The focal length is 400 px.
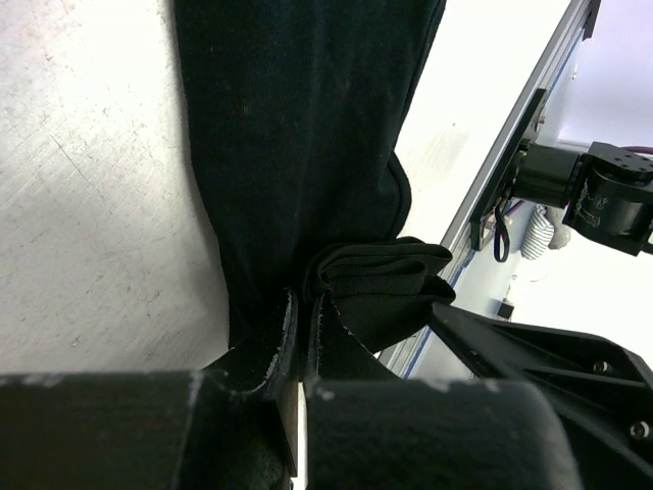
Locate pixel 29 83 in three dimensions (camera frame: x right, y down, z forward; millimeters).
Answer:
(-57, -32, 76)

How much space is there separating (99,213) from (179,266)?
3.0 cm

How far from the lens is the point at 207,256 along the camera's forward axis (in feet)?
0.421

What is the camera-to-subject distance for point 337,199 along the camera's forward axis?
0.560ft

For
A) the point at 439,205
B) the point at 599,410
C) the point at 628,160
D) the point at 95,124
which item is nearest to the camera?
the point at 95,124

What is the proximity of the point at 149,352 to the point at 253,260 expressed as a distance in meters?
0.044

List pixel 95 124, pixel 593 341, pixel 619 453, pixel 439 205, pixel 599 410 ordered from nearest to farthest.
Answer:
pixel 95 124
pixel 619 453
pixel 599 410
pixel 593 341
pixel 439 205

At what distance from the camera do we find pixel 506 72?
12.86 inches

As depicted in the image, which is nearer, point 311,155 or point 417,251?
point 311,155

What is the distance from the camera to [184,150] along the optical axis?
0.357 feet

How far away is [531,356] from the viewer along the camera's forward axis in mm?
156

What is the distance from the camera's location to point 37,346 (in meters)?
0.094

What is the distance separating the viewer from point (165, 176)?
0.107 meters

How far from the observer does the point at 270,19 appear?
11.1 cm

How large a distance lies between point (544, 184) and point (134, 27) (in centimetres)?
41.5

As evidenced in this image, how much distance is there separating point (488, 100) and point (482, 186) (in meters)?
0.095

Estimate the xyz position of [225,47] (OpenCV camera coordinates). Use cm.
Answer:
(-2.6, -5.3, 10.4)

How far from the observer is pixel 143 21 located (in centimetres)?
8.9

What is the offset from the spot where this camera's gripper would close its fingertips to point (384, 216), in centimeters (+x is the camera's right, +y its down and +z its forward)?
(3.5, -3.3, 5.0)

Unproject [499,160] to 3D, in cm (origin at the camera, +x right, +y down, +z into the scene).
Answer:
(17.9, -9.1, 40.9)

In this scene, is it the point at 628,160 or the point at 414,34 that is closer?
the point at 414,34

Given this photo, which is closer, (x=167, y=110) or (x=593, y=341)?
(x=167, y=110)

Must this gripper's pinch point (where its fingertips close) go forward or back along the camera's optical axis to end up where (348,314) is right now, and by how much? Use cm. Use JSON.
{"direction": "forward", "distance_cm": 2.5}

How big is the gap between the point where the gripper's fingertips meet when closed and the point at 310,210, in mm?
35

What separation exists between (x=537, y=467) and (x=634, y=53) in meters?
0.754

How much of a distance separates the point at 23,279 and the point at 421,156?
20.8 cm

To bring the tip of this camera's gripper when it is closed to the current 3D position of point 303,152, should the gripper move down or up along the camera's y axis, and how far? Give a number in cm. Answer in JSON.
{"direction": "up", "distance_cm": 5.1}
